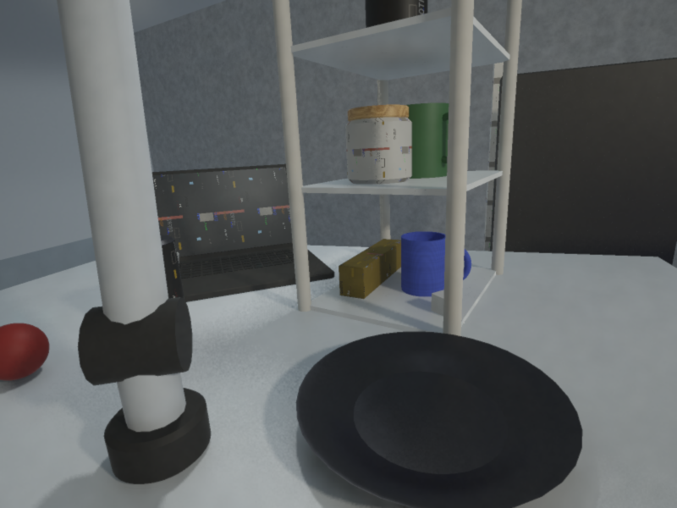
> Tell me if the box at <370, 268> is farther away than the ball at <21, 350>.
Yes
> Is it the case that pixel <199, 450> is closer to the camera than the mug at <425, 262>?
Yes
> Find the depth of pixel <320, 505>. (in centimetres)
24.7 cm
> In terms of distance from the camera, does pixel <454, 69> exceed the plate at <438, 421>?
Yes
> Depth of pixel <379, 323> from the viewer? (in centimetres)
49.3 cm
> What is the distance between the camera and pixel <340, 252>? (in centimetres)
85.3 cm
